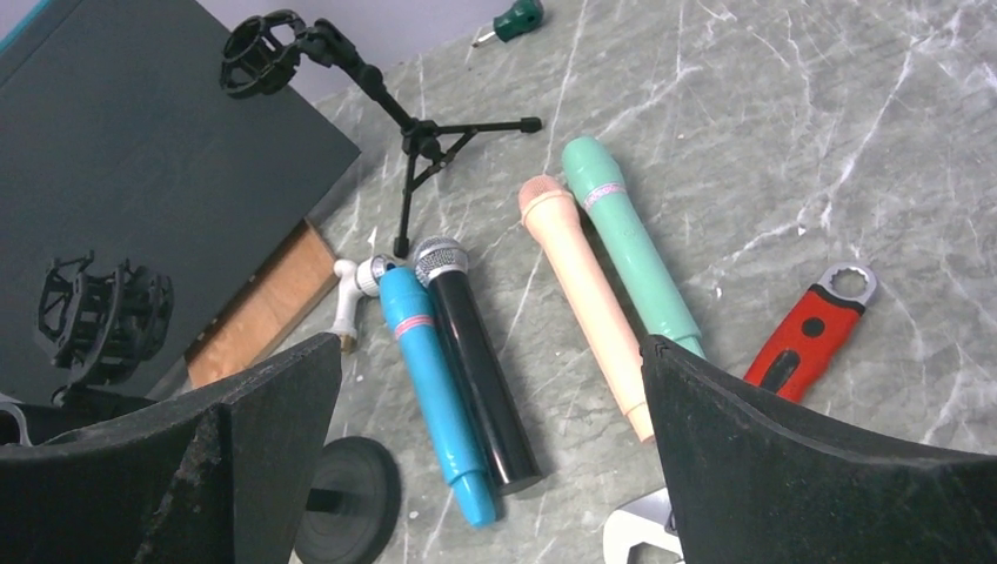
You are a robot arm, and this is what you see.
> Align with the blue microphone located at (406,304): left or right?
left
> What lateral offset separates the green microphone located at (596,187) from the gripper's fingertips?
3.0 inches right
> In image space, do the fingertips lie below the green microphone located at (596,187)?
yes
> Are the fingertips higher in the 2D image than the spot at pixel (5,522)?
yes
